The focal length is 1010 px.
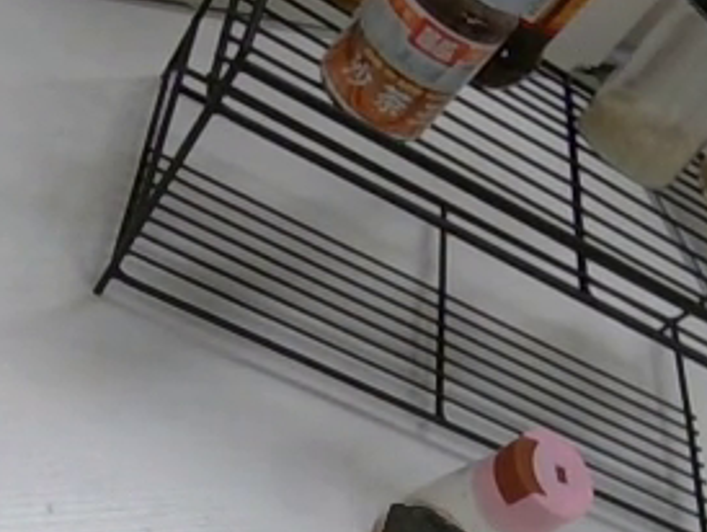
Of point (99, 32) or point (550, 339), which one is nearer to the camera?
point (99, 32)

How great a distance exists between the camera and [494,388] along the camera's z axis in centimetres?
66.8

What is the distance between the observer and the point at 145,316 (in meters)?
0.542

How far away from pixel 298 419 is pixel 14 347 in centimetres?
16.3

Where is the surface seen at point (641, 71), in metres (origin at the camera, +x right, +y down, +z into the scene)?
(0.148, -0.100, 0.581)

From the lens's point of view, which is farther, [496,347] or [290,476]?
[496,347]

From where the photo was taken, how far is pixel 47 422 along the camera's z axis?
0.466m

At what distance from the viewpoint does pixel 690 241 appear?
0.947m

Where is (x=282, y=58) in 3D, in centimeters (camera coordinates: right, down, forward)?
(-5.4, -14.9, 76.3)

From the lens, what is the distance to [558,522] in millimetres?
474

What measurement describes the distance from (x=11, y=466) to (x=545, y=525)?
24.9 centimetres

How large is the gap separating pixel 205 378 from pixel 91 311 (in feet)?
0.232

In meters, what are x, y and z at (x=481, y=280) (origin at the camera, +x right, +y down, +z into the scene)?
(0.087, 0.012, 0.732)

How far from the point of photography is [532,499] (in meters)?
0.467

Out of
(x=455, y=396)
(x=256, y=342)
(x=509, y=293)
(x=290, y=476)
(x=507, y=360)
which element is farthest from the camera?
(x=509, y=293)

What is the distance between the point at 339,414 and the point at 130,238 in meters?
0.156

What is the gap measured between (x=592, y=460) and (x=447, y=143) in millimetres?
266

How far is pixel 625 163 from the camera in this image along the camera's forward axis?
60.0 centimetres

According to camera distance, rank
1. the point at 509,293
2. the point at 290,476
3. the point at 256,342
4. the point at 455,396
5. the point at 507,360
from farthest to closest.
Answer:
the point at 509,293 → the point at 507,360 → the point at 455,396 → the point at 256,342 → the point at 290,476

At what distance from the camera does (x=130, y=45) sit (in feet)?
2.222

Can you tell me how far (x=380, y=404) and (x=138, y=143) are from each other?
21.6 centimetres

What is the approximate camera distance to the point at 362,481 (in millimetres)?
558

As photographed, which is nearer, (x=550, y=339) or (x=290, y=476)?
(x=290, y=476)
